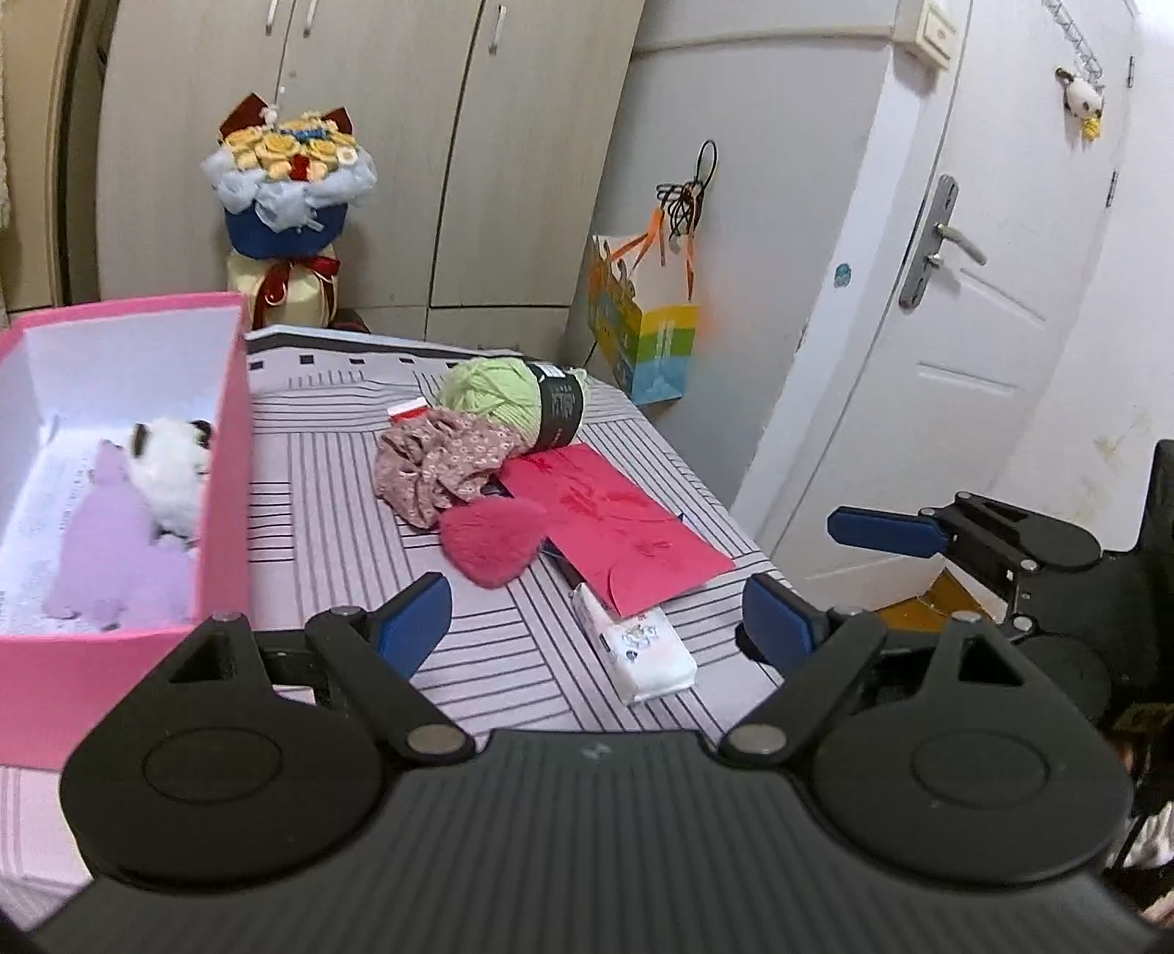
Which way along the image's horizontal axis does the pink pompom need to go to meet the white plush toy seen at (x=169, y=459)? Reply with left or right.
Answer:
left
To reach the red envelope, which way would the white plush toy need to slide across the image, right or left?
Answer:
right
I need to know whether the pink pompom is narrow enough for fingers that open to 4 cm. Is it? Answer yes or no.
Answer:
no
